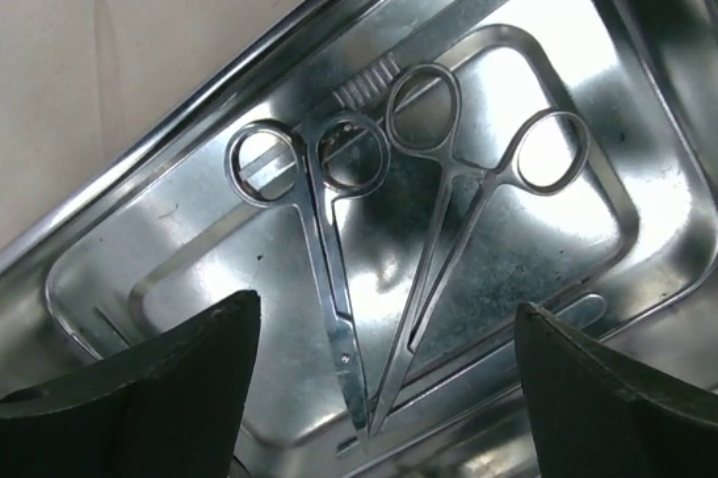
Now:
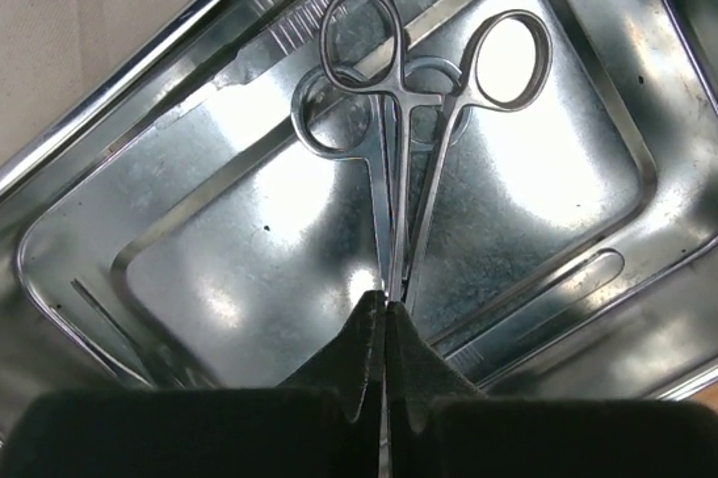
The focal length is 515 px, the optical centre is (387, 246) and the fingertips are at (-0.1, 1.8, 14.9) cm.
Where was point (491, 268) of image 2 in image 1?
[479, 307]
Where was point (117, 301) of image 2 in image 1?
[133, 327]
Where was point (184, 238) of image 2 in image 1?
[195, 272]
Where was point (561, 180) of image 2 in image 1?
[546, 227]
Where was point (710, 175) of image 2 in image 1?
[690, 224]
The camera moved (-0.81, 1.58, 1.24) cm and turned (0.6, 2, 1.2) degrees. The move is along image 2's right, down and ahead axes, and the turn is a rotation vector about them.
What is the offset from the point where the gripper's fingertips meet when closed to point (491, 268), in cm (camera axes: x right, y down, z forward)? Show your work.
Match in image 1: (479, 307)
Lens distortion: small
Corrected for the turn = (479, 307) rotated by (-0.6, -2, -1.2) degrees = (462, 310)
Disparity in y = 310 - 268 = 42 px
Pixels from centre = 310 - 246 = 64 px
Depth = (focal length · move down - pixels from centre · move ahead) / disparity = (515 · 1.58 - 64 · 1.24) / 42 = (813.7 - 79.36) / 42 = 734.34 / 42 = 17.5 cm
Right of the camera = (x - centre x) · depth / focal length = (491 - 387) · 17.5 / 515 = 3.5 cm
Down from the camera = (y - centre y) · depth / focal length = (268 - 246) · 17.5 / 515 = 0.7 cm
From the fingertips = (right, down, depth) - fingertips = (3.5, 0.7, 17.5) - (-0.1, 1.8, 14.9) = (3.6, -1.1, 2.6) cm
Between the fingers? no
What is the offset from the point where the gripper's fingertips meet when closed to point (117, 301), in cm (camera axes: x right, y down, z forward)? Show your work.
Match in image 1: (133, 327)
Lens distortion: small
Corrected for the turn = (133, 327) rotated by (-0.6, -2, -1.2) degrees = (112, 340)
Disparity in y = 340 - 301 = 39 px
Pixels from centre = 340 - 246 = 94 px
Depth = (focal length · move down - pixels from centre · move ahead) / disparity = (515 · 1.58 - 94 · 1.24) / 39 = (813.7 - 116.56) / 39 = 697.14 / 39 = 17.9 cm
Right of the camera = (x - centre x) · depth / focal length = (117 - 387) · 17.9 / 515 = -9.4 cm
Down from the camera = (y - centre y) · depth / focal length = (301 - 246) · 17.9 / 515 = 1.9 cm
From the fingertips = (right, down, depth) - fingertips = (-9.4, 1.9, 17.9) - (-0.1, 1.8, 14.9) = (-9.3, 0.1, 3.0) cm
Between the fingers? no
